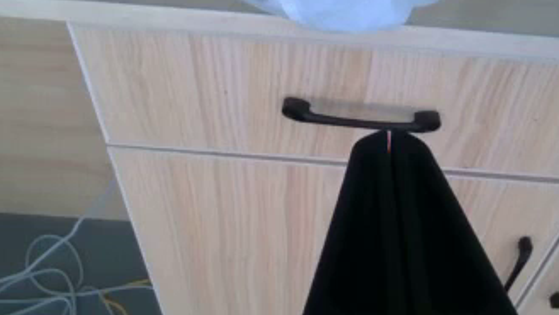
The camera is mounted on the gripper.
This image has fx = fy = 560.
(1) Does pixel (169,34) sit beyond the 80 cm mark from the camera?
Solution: No
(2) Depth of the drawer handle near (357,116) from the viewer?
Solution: 46.4 cm, roughly.
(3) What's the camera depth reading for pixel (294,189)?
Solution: Close to 51.9 cm.
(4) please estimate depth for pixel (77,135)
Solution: It's about 126.6 cm away.
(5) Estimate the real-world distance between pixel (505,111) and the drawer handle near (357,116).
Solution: Best guess: 11.9 cm.
